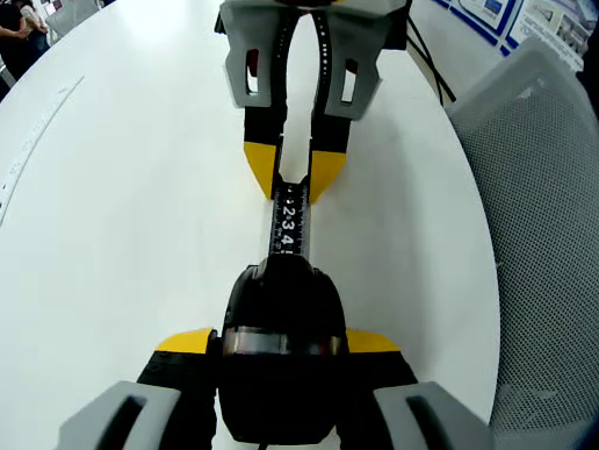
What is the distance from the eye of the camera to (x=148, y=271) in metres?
0.14

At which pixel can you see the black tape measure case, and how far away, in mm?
(281, 343), 69 mm

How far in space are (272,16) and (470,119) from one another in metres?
0.27

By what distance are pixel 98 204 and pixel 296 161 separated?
0.578 ft

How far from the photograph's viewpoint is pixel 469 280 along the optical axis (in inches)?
6.60

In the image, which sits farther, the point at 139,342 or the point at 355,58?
the point at 139,342

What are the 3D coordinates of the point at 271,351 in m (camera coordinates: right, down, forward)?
(-0.008, 0.039, 0.068)

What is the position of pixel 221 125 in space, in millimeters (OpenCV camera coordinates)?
(-70, -90, 201)

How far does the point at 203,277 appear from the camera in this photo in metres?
0.15

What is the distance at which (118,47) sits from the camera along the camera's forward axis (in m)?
0.28

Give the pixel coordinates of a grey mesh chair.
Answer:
[554,228]

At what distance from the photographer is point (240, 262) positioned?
0.15 m

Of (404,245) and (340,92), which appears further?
(404,245)

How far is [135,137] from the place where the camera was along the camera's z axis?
0.19 meters

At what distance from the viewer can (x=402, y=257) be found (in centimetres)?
16.9

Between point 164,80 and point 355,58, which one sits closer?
point 355,58

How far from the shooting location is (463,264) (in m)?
0.17

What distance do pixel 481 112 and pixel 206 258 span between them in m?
0.33

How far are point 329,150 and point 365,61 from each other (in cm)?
5.7
